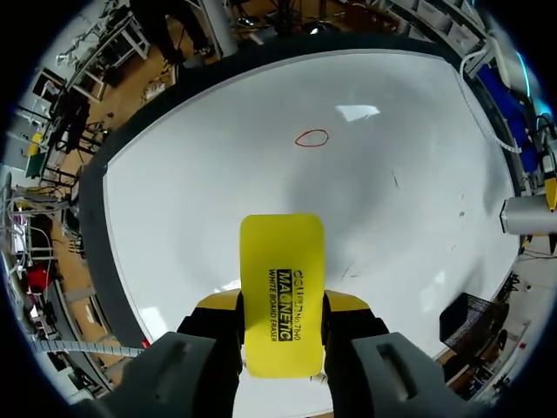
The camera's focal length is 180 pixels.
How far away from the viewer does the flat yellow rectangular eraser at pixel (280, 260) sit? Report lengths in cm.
10 centimetres.
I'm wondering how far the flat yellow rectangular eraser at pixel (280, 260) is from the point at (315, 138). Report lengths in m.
0.16 metres.
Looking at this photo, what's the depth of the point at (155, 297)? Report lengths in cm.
20 centimetres.
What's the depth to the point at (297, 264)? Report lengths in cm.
10 centimetres.
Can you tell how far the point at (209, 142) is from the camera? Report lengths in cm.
21 centimetres.
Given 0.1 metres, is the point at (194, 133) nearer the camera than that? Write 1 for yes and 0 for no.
0
